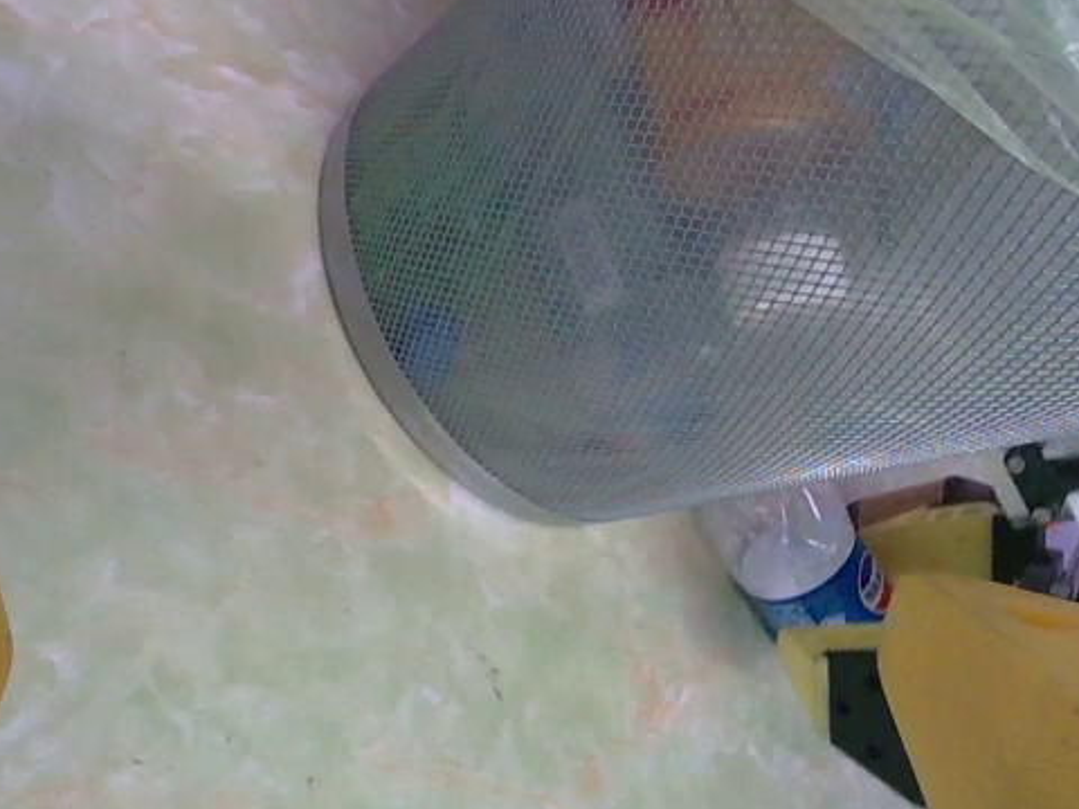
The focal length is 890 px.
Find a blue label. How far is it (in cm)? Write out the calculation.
Location: (859, 592)
Opposite edges: (772, 630), (881, 573)
Span in pixels = sqrt((881 - 772)^2 + (630 - 573)^2) = 123 px
Real span ≈ 5.6 cm
Depth = focal length * real span / span in pixels = 890 * 5.6 / 123 = 40.5 cm
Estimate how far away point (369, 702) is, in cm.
26.5
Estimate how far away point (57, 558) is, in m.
0.223
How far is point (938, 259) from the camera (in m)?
0.183
